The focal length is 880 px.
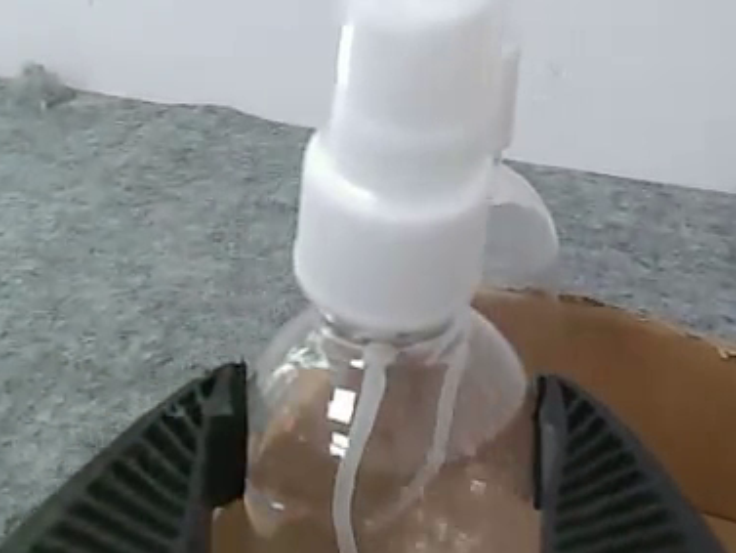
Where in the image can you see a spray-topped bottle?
(393, 331)

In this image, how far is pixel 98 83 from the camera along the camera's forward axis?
0.450 m

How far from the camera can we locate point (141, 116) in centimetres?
42.6

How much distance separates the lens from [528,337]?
204 millimetres

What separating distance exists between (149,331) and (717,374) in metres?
0.174

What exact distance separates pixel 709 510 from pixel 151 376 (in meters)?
0.158

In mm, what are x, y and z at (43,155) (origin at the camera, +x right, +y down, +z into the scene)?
(-146, -55, 397)

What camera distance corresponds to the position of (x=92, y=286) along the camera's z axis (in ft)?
1.012

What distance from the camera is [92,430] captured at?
25.0cm

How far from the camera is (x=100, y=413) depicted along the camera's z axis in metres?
0.257

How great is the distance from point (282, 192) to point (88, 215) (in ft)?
0.250

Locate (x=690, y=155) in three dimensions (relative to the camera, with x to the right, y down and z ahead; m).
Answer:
(0.125, -0.047, 0.337)

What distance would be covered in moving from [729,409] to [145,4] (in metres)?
0.325

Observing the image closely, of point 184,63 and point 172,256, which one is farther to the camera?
point 184,63

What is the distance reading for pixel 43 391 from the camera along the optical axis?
265 mm

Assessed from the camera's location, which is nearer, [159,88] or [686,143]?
[686,143]

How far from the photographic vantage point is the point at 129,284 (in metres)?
0.308
